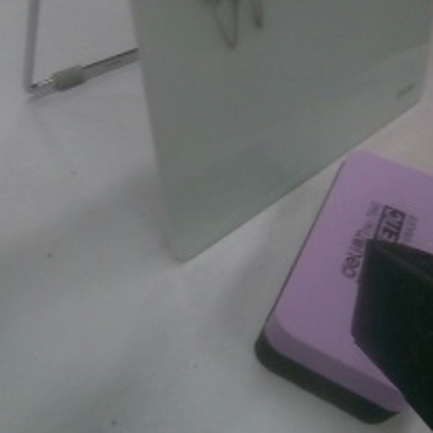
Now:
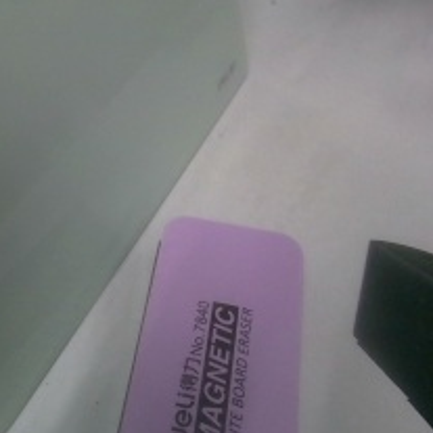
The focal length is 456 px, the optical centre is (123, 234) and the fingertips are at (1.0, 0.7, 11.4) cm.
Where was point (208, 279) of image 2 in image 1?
[381, 191]
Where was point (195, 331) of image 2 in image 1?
[367, 217]
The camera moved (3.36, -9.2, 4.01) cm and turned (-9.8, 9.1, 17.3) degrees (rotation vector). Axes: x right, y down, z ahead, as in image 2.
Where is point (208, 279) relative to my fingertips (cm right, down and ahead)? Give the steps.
Same point in image 1: (381, 191)
Lens distortion: small
Corrected for the turn = (381, 191) rotated by (9.8, -9.1, -17.3) degrees = (268, 54)
Parallax in y = 54 − 279 = -225 px
Pixels from centre = 54 − 234 = -180 px
Depth = (focal length × move down − pixels from centre × move ahead) ÷ parallax = (456 × (-9.2) − (-180) × 4.01) ÷ (-225) = (-4195.2 − (-721.8)) ÷ (-225) = -3473.4 ÷ (-225) = 15.4 cm
Right of the camera = (x − centre x) × depth ÷ focal length = (208 − 123) × 15.4 ÷ 456 = 2.9 cm
Down from the camera = (y − centre y) × depth ÷ focal length = (279 − 234) × 15.4 ÷ 456 = 1.5 cm
Offset = (right, down, depth) − fingertips = (2.9, 1.5, 15.4) − (1.0, 0.7, 11.4) = (1.9, 0.8, 4.0) cm
Between the fingers? no
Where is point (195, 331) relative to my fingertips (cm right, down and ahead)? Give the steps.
Same point in image 1: (367, 217)
Lens distortion: small
Corrected for the turn = (367, 217) rotated by (9.8, -9.1, -17.3) degrees = (261, 83)
Parallax in y = 83 − 331 = -248 px
Pixels from centre = 83 − 234 = -151 px
Depth = (focal length × move down − pixels from centre × move ahead) ÷ parallax = (456 × (-9.2) − (-151) × 4.01) ÷ (-248) = (-4195.2 − (-605.51)) ÷ (-248) = -3589.69 ÷ (-248) = 14.5 cm
Right of the camera = (x − centre x) × depth ÷ focal length = (195 − 123) × 14.5 ÷ 456 = 2.3 cm
Down from the camera = (y − centre y) × depth ÷ focal length = (331 − 234) × 14.5 ÷ 456 = 3.1 cm
Offset = (right, down, depth) − fingertips = (2.3, 3.1, 14.5) − (1.0, 0.7, 11.4) = (1.3, 2.4, 3.1) cm
Between the fingers? no
